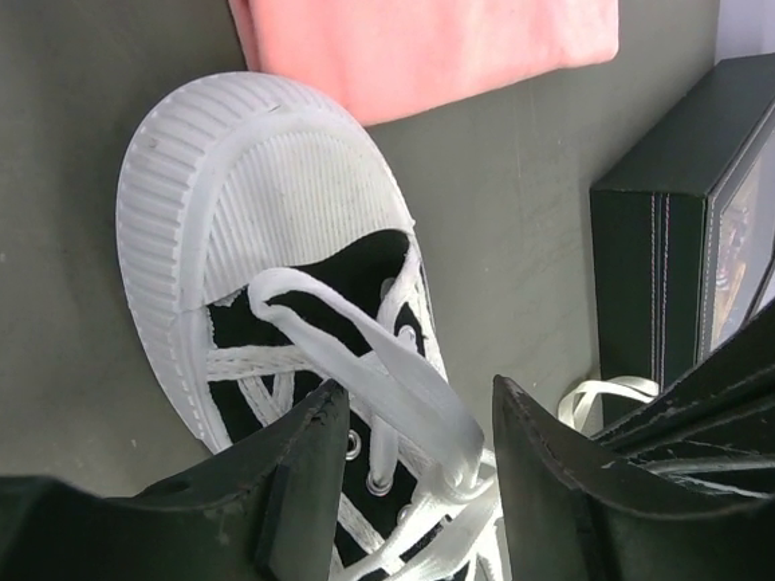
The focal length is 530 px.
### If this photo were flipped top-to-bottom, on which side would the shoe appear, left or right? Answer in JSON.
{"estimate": "left"}

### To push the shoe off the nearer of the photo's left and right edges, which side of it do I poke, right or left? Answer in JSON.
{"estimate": "right"}

